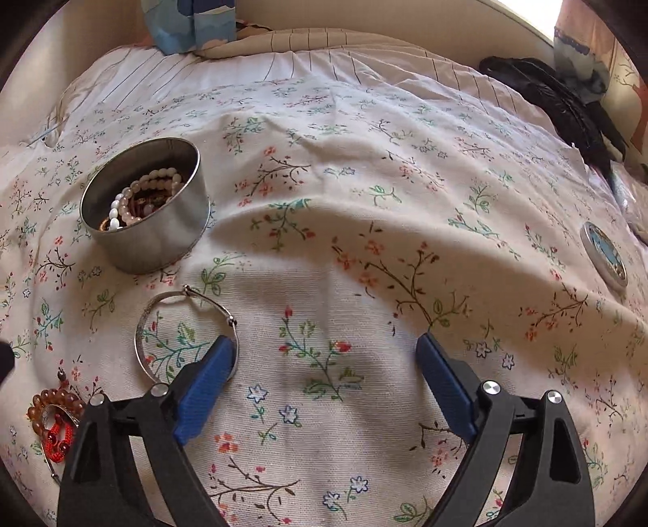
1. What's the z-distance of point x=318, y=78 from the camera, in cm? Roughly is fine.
34 centimeters.
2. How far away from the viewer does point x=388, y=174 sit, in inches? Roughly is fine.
7 inches.
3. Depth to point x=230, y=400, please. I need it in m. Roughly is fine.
0.10 meters.
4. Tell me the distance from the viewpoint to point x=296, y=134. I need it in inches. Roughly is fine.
7 inches.
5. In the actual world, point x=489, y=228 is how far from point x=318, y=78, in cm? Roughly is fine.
39 centimeters.
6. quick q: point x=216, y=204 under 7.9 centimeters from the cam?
No.
